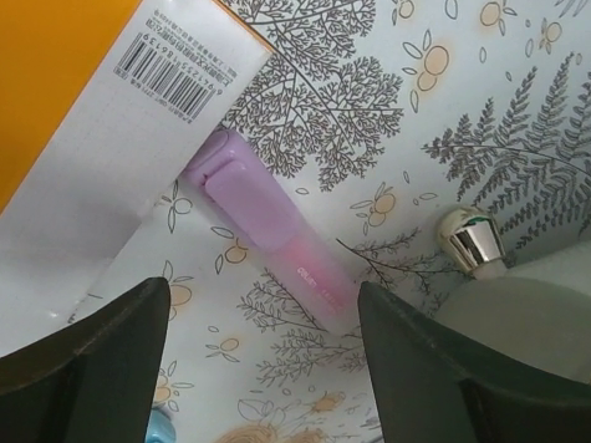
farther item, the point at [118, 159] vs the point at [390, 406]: The point at [118, 159]
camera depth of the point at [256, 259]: 20 cm
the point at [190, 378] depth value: 22 cm
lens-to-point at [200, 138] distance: 15 cm
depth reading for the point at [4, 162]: 13 cm
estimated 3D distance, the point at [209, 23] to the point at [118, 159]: 5 cm
